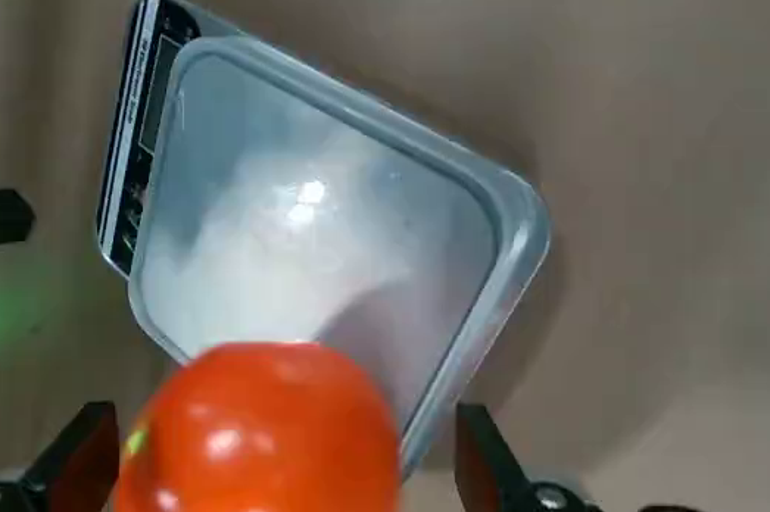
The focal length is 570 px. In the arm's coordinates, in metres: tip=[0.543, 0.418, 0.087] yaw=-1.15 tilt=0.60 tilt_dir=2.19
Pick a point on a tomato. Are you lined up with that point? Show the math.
Tomato: at (252, 455)
Going straight down, the gripper lands at: (290, 407)
Gap right in the image ≈ -0.001 m
Gap up in the image ≈ -0.006 m
Image right, in the arm's axes = (cos(yaw), sin(yaw)) = (cos(-1.15), sin(-1.15)) = (0.408, -0.913)
Image up, in the arm's axes = (-sin(yaw), cos(yaw)) = (0.913, 0.408)
Move = gap right × image right + gap up × image up = -0.001 × (0.408, -0.913) + (-0.006) × (0.913, 0.408) = (-0.006, -0.002) m
New position = tip + move = (0.543, 0.418) + (-0.006, -0.002) = (0.537, 0.416) m
Distance to move = √((-0.006)² + (-0.002)²) = 0.006 m
Lined up (within 0.02 m)? 0.006 < 0.02, so yes
